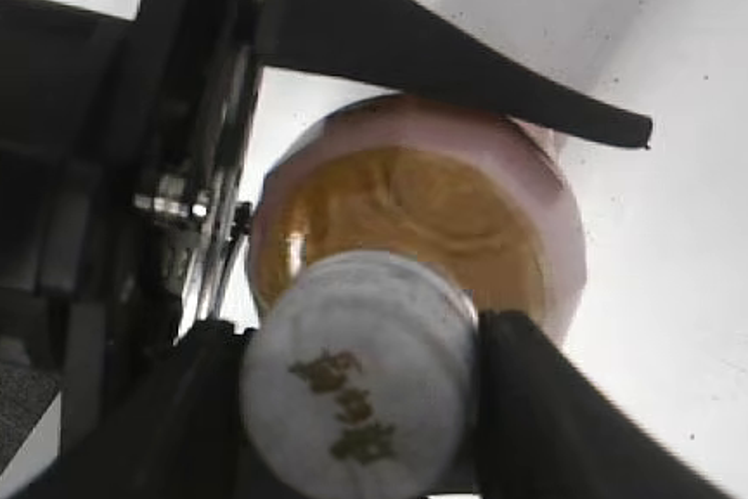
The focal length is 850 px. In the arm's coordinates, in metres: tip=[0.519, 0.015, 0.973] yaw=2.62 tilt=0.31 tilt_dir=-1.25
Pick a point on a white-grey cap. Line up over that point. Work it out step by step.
White-grey cap: at (359, 376)
Where the gripper would land: (357, 380)
Gap right in the image ≈ 0.004 m
Gap up in the image ≈ 0.009 m
Image right, in the arm's axes = (cos(yaw), sin(yaw)) = (cos(2.62), sin(2.62)) = (-0.867, 0.498)
Image up, in the arm's axes = (-sin(yaw), cos(yaw)) = (-0.498, -0.867)
Move = gap right × image right + gap up × image up = 0.004 × (-0.867, 0.498) + 0.009 × (-0.498, -0.867) = (-0.008, -0.006) m
Goal = tip + move = (0.519, 0.015) + (-0.008, -0.006) = (0.511, 0.009) m
Distance to move = √((-0.008)² + (-0.006)²) = 0.010 m
Lined up already (within 0.02 m)? 0.010 < 0.02, so yes
